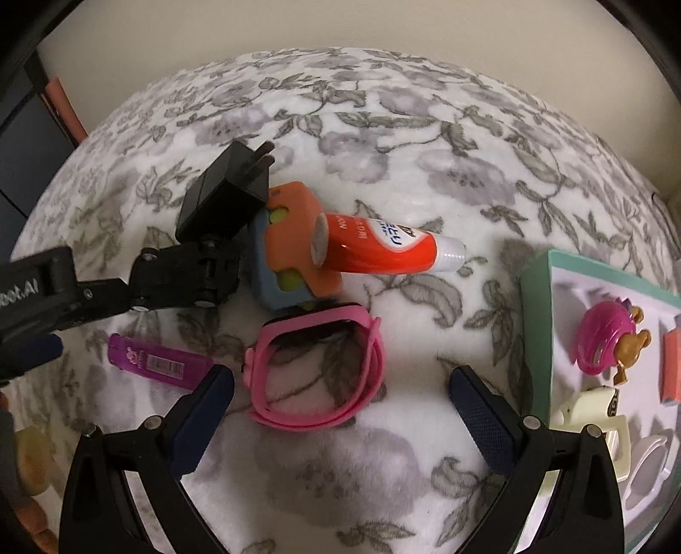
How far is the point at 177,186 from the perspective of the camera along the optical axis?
0.553ft

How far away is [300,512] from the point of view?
0.288 ft

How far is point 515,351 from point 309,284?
109 millimetres

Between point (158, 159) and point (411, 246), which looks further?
point (158, 159)

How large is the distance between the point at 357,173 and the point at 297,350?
0.116 meters

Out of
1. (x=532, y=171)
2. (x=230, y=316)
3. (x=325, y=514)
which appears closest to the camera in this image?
(x=325, y=514)

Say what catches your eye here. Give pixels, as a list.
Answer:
- pink watch band (317, 370)

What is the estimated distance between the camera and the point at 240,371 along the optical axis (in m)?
0.115

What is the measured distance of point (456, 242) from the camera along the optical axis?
4.67 inches

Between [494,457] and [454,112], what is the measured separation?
0.249 metres

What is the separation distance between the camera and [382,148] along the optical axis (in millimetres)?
165

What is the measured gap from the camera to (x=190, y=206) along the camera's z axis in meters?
0.116

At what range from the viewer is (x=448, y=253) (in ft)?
0.376

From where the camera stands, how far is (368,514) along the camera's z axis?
0.086 meters

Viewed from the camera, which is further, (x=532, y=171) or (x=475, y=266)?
(x=532, y=171)

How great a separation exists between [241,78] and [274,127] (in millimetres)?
194

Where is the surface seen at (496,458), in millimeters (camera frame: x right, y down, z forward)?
(52, 54, 61)

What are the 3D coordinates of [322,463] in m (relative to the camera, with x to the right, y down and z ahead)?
(-0.007, 0.076, 0.098)
